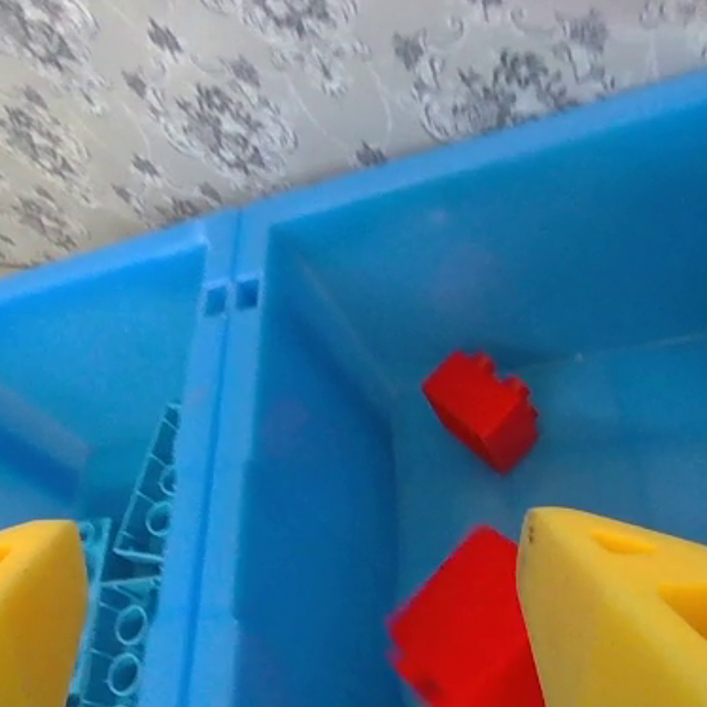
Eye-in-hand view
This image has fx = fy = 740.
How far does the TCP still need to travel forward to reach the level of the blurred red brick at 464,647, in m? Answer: 0.062 m
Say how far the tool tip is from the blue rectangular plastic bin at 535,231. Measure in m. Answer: 0.154 m
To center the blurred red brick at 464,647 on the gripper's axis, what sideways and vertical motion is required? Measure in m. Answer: Right 0.044 m; down 0.099 m
